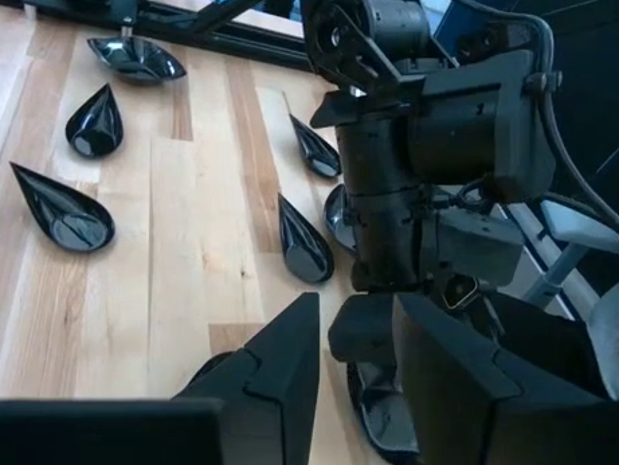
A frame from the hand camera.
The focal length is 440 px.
the point at (576, 289) distance from viewpoint: 75 inches.
the point at (30, 235) camera range: 13 inches.
real distance the point at (314, 203) to the point at (386, 308): 9 inches.
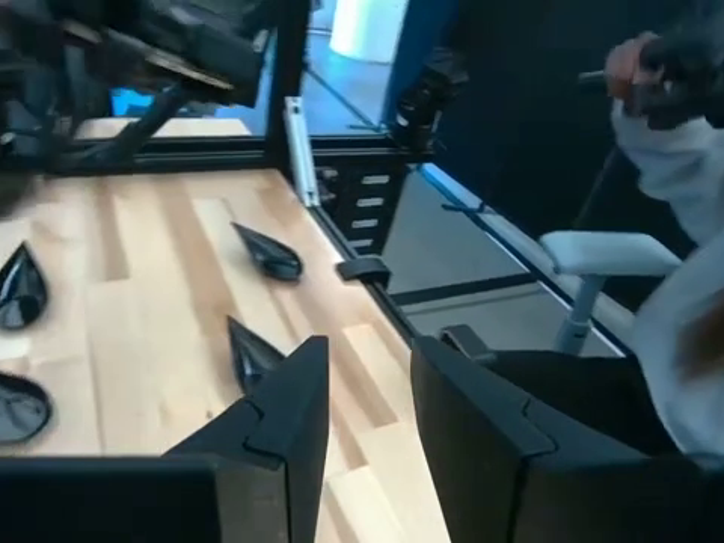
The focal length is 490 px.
the point at (207, 50) distance from viewpoint: 11 inches.
the point at (234, 199) camera range: 24 inches.
real distance the point at (335, 110) to the point at (519, 157): 56 inches.
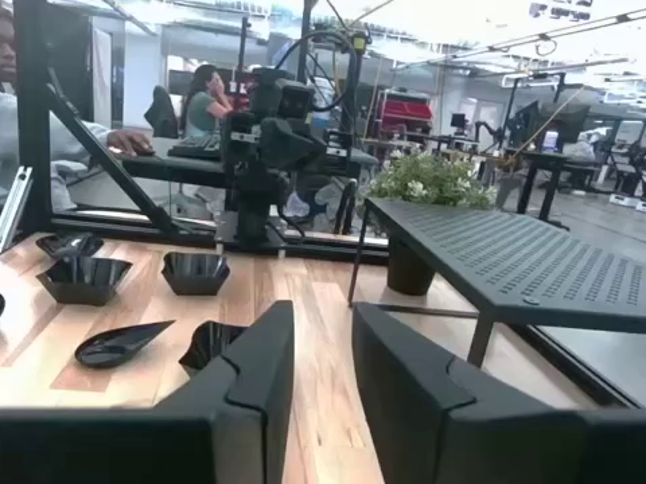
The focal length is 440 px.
the point at (423, 175) distance from viewpoint: 25 inches.
the point at (246, 239) camera range: 29 inches.
real distance the point at (246, 239) to the point at (425, 51): 166 inches.
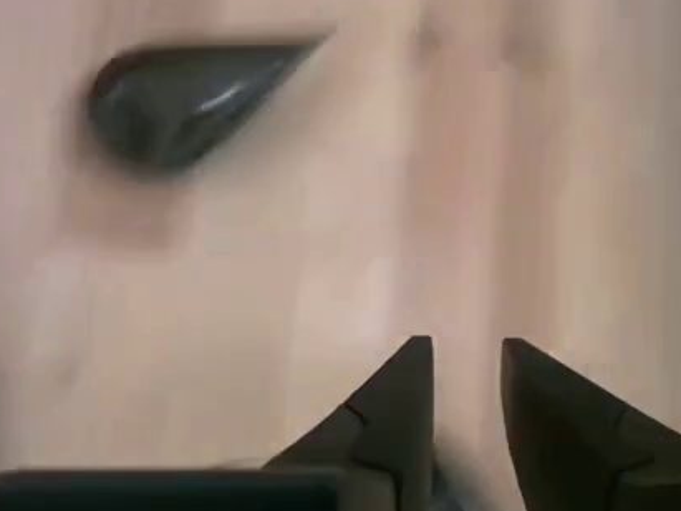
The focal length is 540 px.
the point at (206, 248) distance from viewpoint: 9 inches.
the point at (212, 2) camera range: 10 inches.
real distance the point at (436, 214) to the point at (206, 248): 4 inches.
